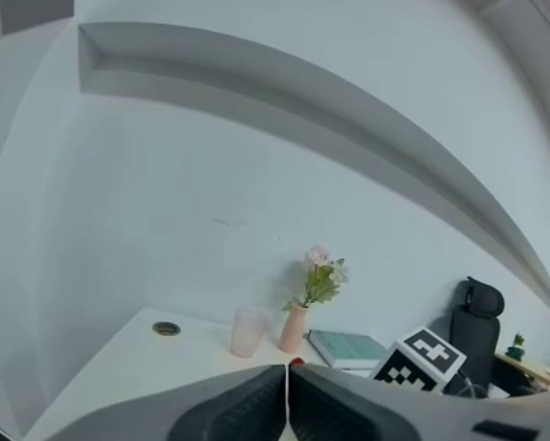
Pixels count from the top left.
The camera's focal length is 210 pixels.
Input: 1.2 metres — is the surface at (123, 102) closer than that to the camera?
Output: Yep
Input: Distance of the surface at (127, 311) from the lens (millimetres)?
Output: 490
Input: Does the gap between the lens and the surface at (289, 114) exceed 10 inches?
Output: Yep
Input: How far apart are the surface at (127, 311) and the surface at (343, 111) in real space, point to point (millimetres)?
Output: 875
